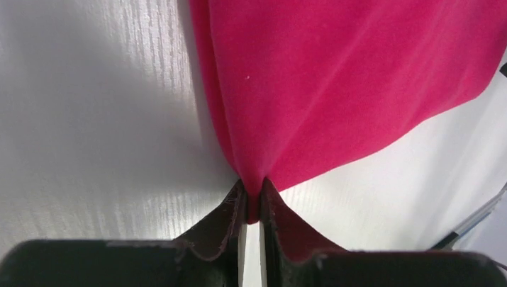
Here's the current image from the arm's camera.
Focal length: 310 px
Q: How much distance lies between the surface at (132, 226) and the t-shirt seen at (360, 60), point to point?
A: 12.6 cm.
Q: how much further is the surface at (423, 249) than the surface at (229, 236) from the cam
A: 38.0 cm.
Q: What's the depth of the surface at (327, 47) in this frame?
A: 12.8 cm.
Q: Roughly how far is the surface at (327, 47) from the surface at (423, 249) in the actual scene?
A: 45.0 cm.
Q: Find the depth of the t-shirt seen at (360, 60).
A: 14.4 cm.
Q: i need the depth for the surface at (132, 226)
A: 12.7 cm.
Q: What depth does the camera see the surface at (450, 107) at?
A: 21.7 cm.
